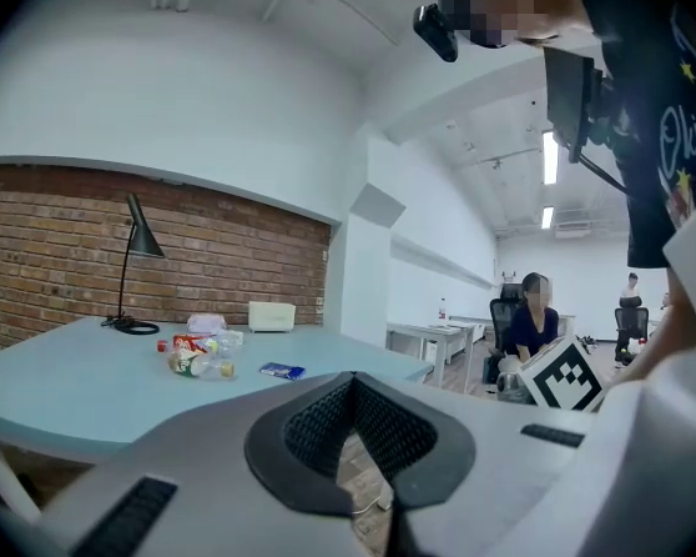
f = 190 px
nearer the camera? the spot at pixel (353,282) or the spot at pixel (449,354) The spot at pixel (353,282)
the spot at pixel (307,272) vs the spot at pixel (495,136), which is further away The spot at pixel (495,136)
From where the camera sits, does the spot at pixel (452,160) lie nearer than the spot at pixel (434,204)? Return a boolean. False
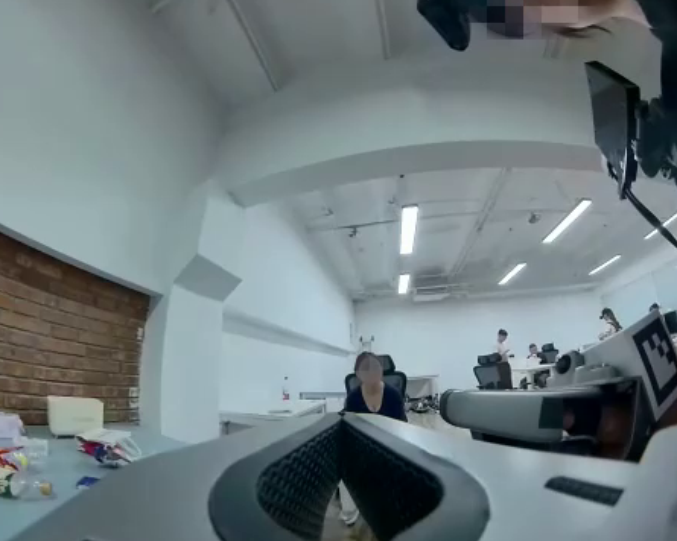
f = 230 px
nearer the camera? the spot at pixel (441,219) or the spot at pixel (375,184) The spot at pixel (375,184)
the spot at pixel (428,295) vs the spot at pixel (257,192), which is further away The spot at pixel (428,295)
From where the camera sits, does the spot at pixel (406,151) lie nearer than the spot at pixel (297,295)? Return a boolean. True
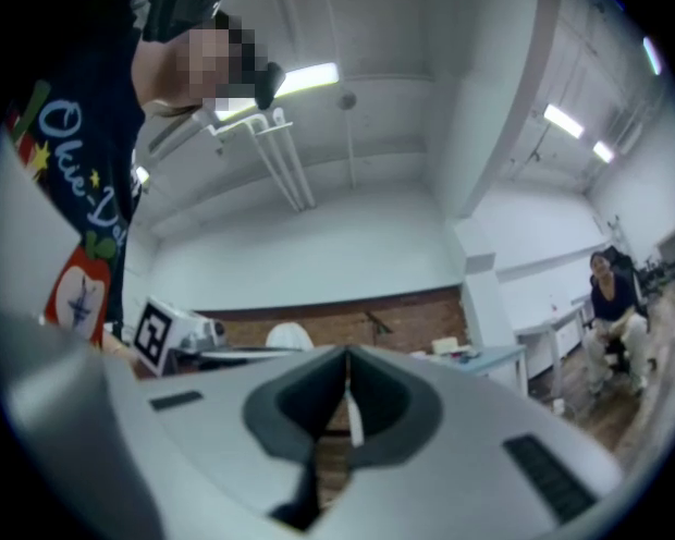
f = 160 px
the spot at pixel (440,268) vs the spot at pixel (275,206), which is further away The spot at pixel (275,206)
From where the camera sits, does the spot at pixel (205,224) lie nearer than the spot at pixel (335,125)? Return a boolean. False
